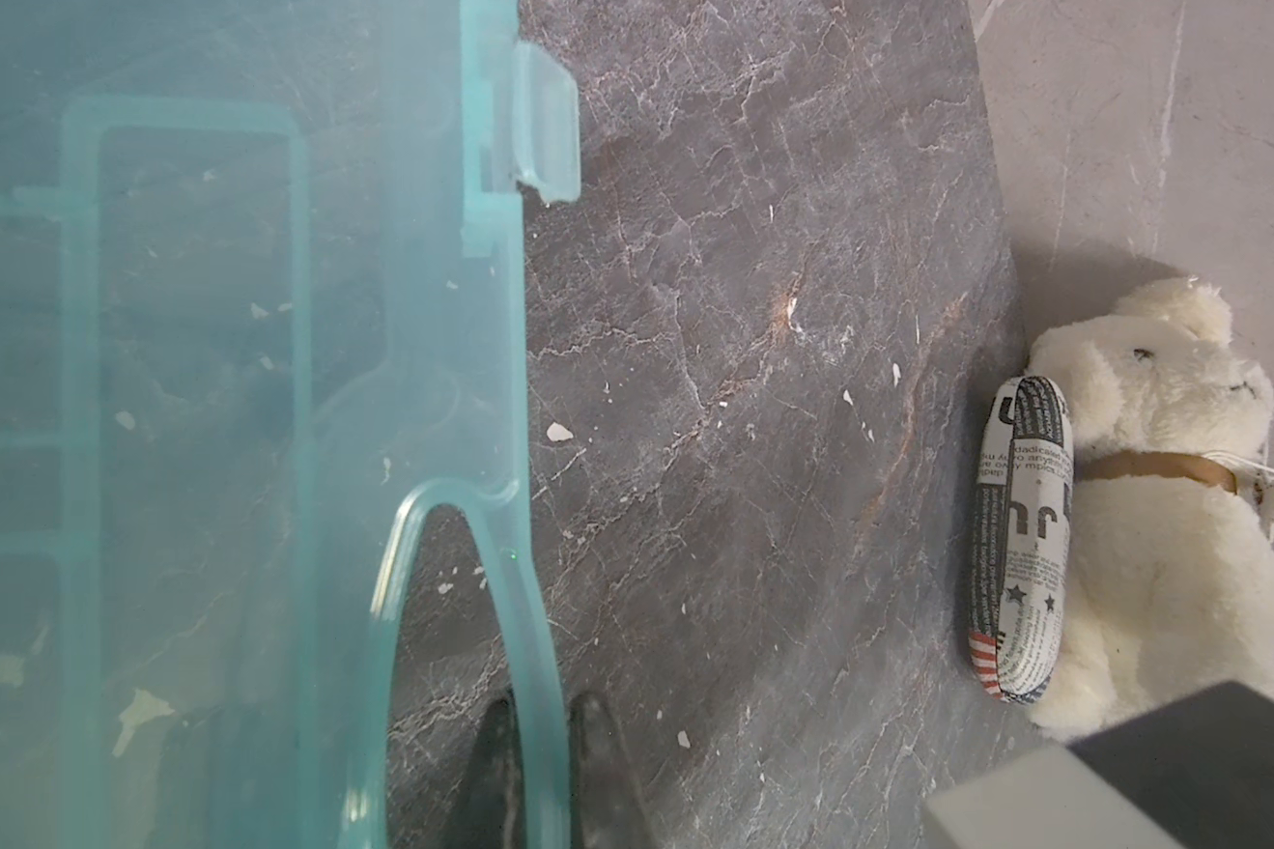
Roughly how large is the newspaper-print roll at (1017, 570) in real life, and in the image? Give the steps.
Actual size ≈ 15.7 cm
Endpoints: (1010, 700), (1030, 376)
Apparent size = √((1030 − 1010)² + (700 − 376)²) = 325 px
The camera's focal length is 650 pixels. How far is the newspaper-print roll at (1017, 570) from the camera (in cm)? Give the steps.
Depth = focal length × actual size ÷ apparent size = 650 × 15.7 ÷ 325 = 31.4 cm
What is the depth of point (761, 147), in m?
0.256
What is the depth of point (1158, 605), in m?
0.327
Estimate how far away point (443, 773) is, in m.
0.158
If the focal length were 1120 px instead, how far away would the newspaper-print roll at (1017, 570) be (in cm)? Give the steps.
Depth = focal length × actual size ÷ apparent size = 1120 × 15.7 ÷ 325 = 54.1 cm
